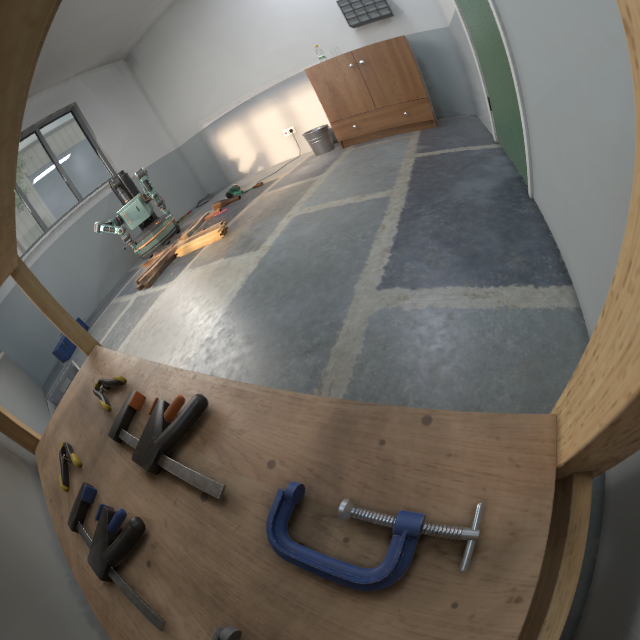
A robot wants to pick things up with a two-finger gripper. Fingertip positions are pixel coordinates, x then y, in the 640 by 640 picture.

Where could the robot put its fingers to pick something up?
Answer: [[348, 597], [360, 553]]

